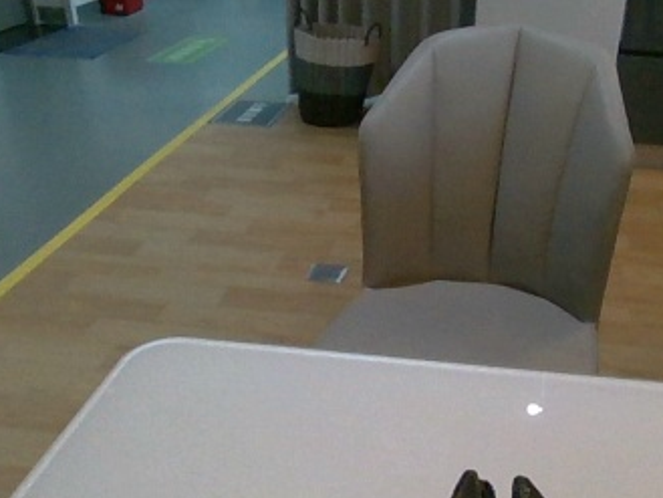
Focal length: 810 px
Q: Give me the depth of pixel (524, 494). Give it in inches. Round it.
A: I'd estimate 4 in.
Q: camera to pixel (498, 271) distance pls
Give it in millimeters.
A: The camera is 1356 mm from pixel (498, 271).
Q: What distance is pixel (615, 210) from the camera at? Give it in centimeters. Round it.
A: Around 122 cm.
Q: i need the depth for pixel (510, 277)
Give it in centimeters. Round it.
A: It's about 136 cm away.
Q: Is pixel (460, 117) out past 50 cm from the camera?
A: yes
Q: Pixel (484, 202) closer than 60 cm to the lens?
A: no
